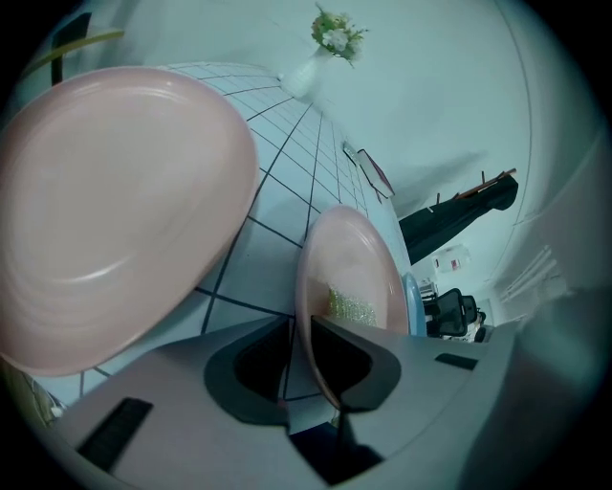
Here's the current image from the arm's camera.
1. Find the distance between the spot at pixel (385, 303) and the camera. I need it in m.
Around 0.222 meters.
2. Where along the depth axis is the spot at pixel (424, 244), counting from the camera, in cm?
Around 81.4 centimeters.
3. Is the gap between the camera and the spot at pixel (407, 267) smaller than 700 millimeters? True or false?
True.
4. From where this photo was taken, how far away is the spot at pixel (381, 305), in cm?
Around 20.6 centimeters.
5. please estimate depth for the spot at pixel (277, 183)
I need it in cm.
Around 15.8 centimeters.
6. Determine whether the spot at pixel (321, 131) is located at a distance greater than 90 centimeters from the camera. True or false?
False.
